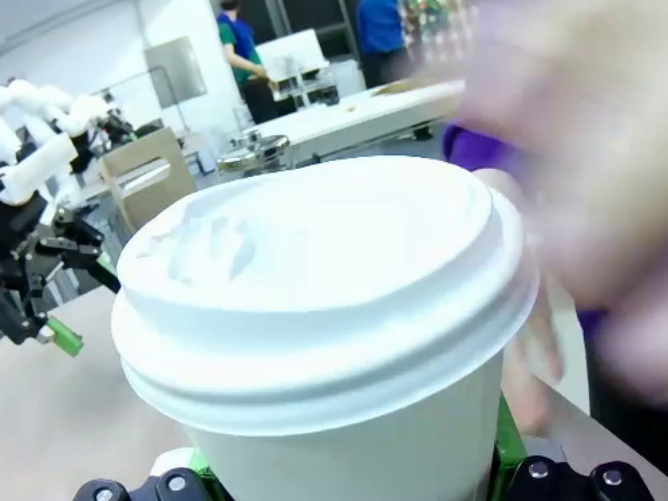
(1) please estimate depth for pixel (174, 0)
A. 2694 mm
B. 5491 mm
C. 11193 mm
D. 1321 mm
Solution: B
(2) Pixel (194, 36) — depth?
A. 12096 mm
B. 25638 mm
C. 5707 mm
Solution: C
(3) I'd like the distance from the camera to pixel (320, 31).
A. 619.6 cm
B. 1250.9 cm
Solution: A
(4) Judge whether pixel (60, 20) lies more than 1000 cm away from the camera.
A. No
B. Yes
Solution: A
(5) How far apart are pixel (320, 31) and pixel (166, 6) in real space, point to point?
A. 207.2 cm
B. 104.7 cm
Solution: A
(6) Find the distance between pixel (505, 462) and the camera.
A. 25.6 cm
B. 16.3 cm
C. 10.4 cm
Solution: C
